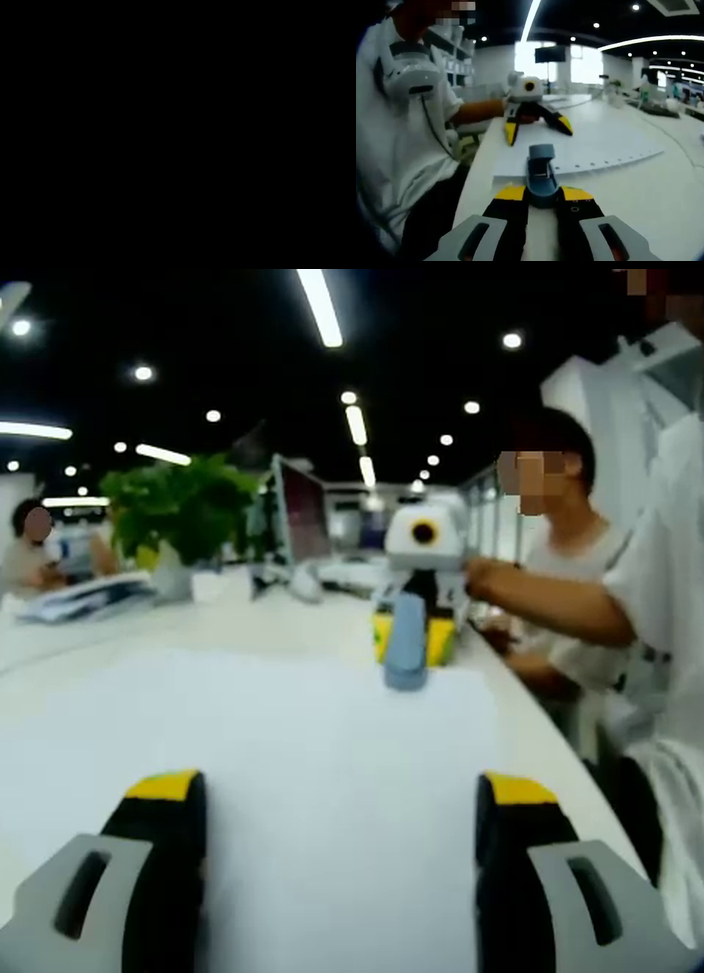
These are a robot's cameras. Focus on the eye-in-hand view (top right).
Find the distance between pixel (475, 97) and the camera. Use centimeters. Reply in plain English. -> The distance between the lens and pixel (475, 97) is 180.1 centimeters.
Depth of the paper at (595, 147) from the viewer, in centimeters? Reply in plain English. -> Seen from the camera, the paper at (595, 147) lies at a depth of 20.2 centimeters.
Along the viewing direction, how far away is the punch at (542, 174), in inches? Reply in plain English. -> In camera coordinates, the punch at (542, 174) has a depth of 4.9 inches.
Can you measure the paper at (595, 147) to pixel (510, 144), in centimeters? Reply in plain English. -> In the real scene, the paper at (595, 147) and pixel (510, 144) are separated by 14.8 centimeters, point to point.
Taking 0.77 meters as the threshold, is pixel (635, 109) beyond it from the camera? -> nope
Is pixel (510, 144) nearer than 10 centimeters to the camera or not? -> nope
